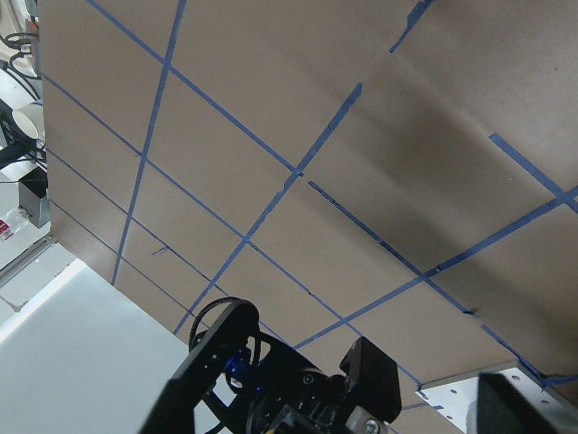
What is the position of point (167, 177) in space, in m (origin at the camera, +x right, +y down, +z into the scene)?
(-0.225, -0.073, 0.865)

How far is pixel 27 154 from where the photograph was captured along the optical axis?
1227 mm

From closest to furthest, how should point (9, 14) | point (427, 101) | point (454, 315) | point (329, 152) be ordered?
point (427, 101) < point (329, 152) < point (454, 315) < point (9, 14)

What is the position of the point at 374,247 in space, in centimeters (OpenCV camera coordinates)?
(12.7, 4.5, 69.0)

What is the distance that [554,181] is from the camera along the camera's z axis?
1.559 feet

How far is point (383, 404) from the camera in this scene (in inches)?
9.57

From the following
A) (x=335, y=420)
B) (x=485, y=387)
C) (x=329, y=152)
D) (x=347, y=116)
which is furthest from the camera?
(x=329, y=152)

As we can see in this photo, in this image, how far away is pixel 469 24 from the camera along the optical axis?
420 millimetres

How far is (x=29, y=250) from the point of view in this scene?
1.386 metres

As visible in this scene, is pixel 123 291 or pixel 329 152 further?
pixel 123 291

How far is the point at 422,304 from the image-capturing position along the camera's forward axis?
28.33 inches

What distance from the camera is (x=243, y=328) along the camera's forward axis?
1.108ft

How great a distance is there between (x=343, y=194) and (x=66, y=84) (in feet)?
1.784

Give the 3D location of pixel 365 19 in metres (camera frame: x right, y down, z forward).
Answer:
(0.077, -0.198, 0.468)

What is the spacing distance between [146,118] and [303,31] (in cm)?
36.5

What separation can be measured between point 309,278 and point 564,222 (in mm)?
443

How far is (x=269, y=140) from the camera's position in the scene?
65.6 cm

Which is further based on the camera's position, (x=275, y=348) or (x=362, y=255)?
(x=362, y=255)

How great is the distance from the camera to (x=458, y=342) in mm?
734

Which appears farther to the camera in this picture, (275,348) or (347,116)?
(347,116)

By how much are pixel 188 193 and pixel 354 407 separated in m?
0.672

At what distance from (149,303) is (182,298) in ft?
0.700

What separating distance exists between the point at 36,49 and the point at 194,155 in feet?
1.303
